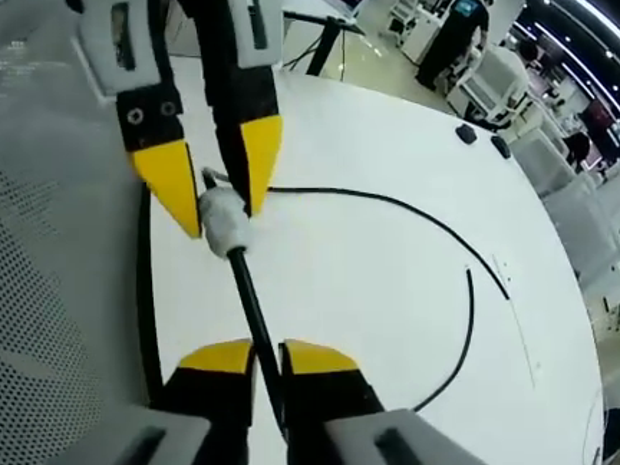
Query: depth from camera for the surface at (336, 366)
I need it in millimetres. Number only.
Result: 94
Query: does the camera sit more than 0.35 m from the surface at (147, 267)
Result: No
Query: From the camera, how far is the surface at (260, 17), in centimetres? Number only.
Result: 10.0
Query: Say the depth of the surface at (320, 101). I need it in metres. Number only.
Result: 0.526
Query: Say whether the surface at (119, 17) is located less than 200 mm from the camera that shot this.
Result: Yes
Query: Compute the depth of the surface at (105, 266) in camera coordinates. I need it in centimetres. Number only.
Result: 22.1
